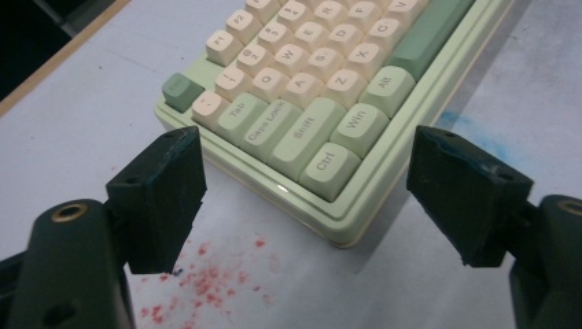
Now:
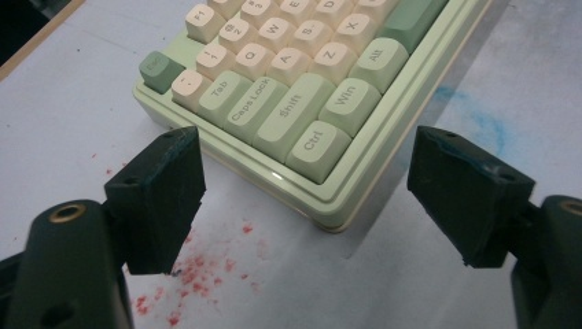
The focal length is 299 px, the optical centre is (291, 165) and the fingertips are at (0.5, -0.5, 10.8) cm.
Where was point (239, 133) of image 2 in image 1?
[256, 153]
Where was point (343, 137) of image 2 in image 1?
[354, 158]
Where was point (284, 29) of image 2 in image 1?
[299, 55]
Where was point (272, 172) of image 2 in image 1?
[286, 189]
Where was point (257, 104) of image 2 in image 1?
[272, 126]
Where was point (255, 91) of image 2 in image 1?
[271, 113]
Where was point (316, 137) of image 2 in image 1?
[328, 158]
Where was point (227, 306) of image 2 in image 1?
[239, 317]
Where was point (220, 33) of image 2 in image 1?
[238, 57]
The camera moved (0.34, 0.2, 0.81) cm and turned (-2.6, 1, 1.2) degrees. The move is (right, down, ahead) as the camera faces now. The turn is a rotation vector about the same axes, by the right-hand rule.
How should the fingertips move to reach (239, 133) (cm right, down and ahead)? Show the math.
Same point in image 1: (256, 153)
Lens distortion: small
With the camera's turn undone = (256, 153) rotated by (2.6, -1, -1.2) degrees = (250, 140)
Disparity in x = 250 - 239 = 11 px
Pixels from centre = 250 - 291 = -41 px
Depth = (focal length * move right - pixels from centre * move ahead) / disparity = (299 * 0.34 - (-41) * 0.81) / 11 = (101.66 - (-33.21)) / 11 = 134.87 / 11 = 12.3 cm
Right of the camera = (x - centre x) * depth / focal length = (239 - 291) * 12.3 / 299 = -2.1 cm
Down from the camera = (y - centre y) * depth / focal length = (133 - 165) * 12.3 / 299 = -1.3 cm
Offset = (right, down, depth) - fingertips = (-2.1, -1.3, 12.3) - (0.5, -0.5, 10.8) = (-2.6, -0.8, 1.5) cm
If I closed now, would that point be between the fingertips? no
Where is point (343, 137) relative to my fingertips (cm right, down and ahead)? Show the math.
Same point in image 1: (354, 158)
Lens distortion: small
With the camera's turn undone = (354, 158) rotated by (2.6, -1, -1.2) degrees = (348, 143)
Disparity in y = 143 - 137 = 6 px, too small to triangulate
Estimated depth: about 11.6 cm
Right of the camera = (x - centre x) * depth / focal length = (343 - 291) * 11.6 / 299 = 2.0 cm
Down from the camera = (y - centre y) * depth / focal length = (137 - 165) * 11.6 / 299 = -1.1 cm
Offset = (right, down, depth) - fingertips = (2.0, -1.1, 11.6) - (0.5, -0.5, 10.8) = (1.5, -0.6, 0.8) cm
If I closed now, would that point be between the fingertips? maybe
